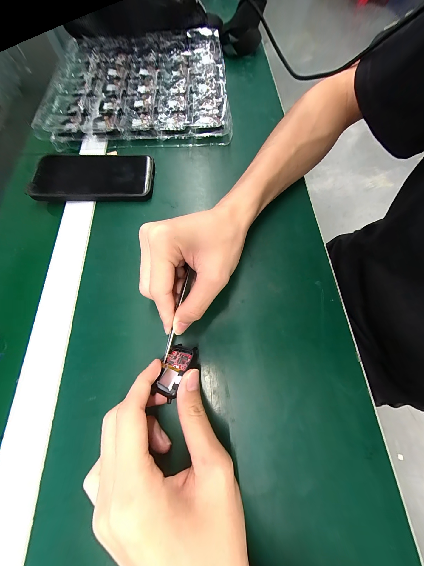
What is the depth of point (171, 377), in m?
0.176
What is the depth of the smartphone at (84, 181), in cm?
27.4
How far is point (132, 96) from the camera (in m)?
0.326
